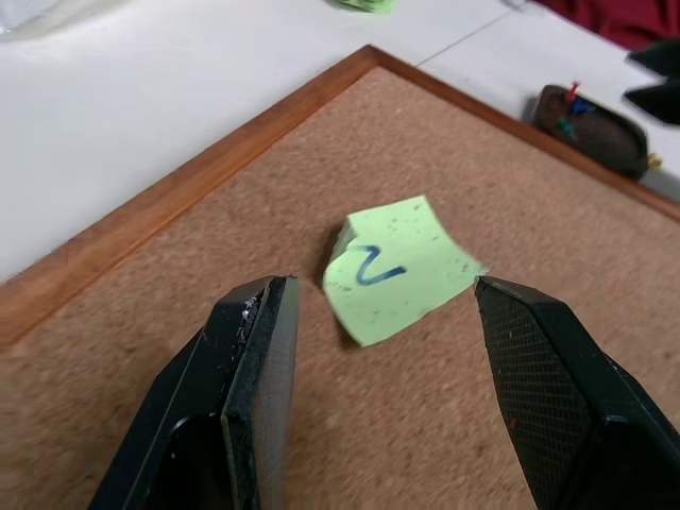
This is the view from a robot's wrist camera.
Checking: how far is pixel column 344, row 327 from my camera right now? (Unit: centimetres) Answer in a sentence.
Pixel column 344, row 327 has a depth from the camera of 15.4 centimetres.
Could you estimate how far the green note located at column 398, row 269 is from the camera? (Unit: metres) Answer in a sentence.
Measured from the camera, the green note located at column 398, row 269 is 0.176 metres away.
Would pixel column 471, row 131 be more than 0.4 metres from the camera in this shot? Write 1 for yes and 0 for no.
0
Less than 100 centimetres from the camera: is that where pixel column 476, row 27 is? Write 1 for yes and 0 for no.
1
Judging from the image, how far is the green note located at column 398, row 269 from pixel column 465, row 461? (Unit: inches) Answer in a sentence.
The estimated distance from pixel column 465, row 461 to the green note located at column 398, row 269 is 3.0 inches.
